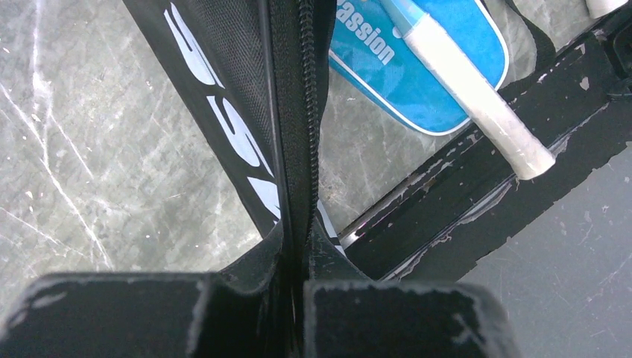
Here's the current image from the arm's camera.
To push the white tube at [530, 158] off the farther of the photo's left and right edges, which side of it do I poke, right or left?
A. left
B. right
B.
Should the camera swing right or left to carry the white tube away from the centre of the view?
A. left
B. right
A.
